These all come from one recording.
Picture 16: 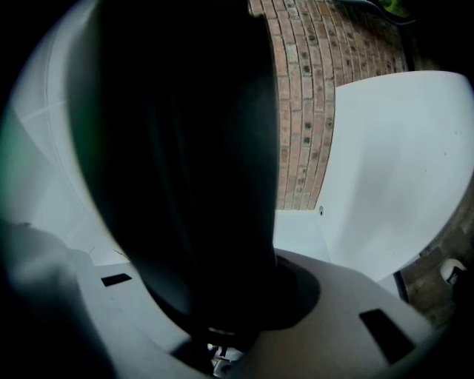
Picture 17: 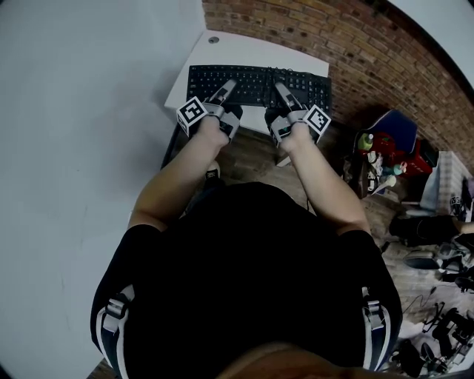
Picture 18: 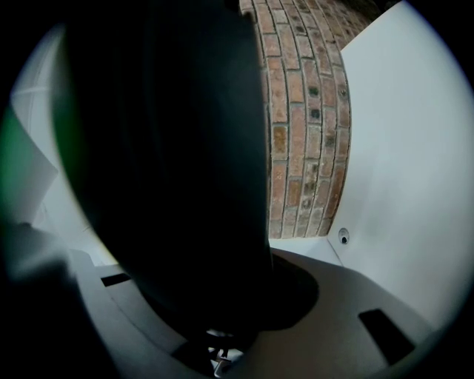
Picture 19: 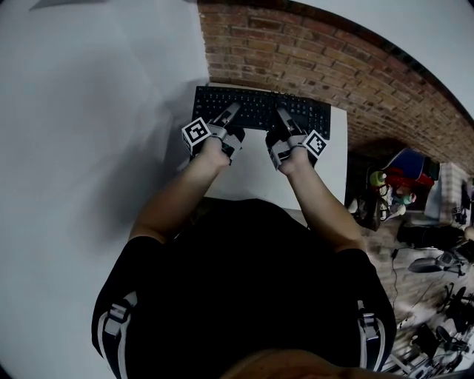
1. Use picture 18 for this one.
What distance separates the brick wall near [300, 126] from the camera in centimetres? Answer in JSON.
{"value_cm": 35.1}
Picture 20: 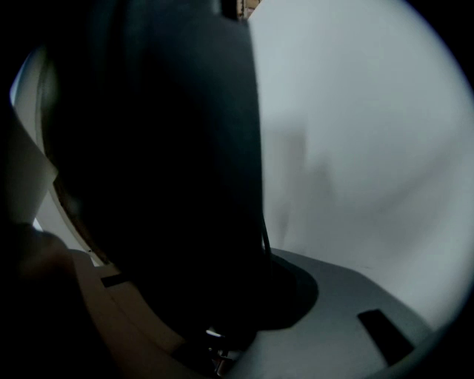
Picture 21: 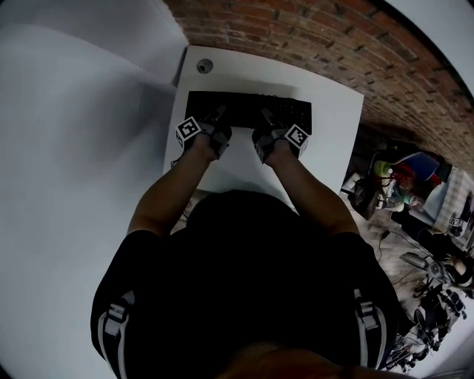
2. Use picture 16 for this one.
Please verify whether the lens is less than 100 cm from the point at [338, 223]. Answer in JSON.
{"value": true}
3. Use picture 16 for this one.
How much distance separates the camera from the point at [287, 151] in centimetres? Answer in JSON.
{"value_cm": 67.3}
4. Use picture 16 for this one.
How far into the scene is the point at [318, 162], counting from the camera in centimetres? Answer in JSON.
{"value_cm": 65.3}
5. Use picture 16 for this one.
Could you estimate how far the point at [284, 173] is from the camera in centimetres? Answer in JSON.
{"value_cm": 75.8}
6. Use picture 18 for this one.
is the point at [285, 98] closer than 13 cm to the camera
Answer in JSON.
{"value": false}
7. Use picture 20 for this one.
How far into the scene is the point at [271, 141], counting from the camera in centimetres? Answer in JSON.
{"value_cm": 22.4}
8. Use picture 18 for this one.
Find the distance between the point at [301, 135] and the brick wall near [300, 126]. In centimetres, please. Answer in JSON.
{"value_cm": 3.0}
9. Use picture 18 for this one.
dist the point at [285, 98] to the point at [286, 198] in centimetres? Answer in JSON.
{"value_cm": 39.2}
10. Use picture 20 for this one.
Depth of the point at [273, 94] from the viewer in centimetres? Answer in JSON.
{"value_cm": 19.0}
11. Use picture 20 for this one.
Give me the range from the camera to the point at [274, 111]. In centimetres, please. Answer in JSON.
{"value_cm": 20.1}
